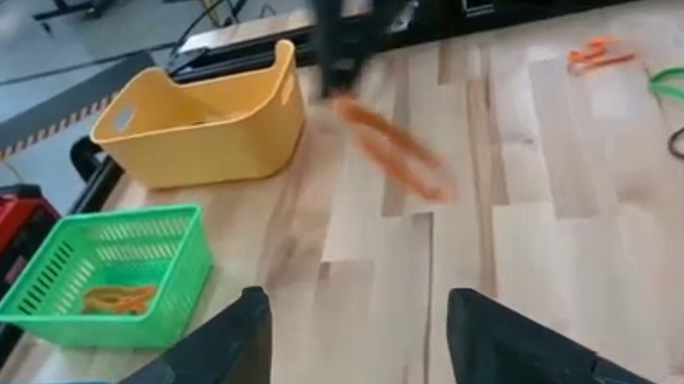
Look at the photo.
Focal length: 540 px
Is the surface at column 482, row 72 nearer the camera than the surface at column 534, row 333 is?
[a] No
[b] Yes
[a]
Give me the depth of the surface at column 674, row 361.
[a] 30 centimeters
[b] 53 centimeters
[a]
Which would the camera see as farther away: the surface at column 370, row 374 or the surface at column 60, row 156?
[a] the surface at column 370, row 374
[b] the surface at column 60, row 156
[b]
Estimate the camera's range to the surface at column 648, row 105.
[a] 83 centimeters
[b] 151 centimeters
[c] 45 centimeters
[c]
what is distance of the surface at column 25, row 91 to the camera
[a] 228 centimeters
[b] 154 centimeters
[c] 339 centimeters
[c]
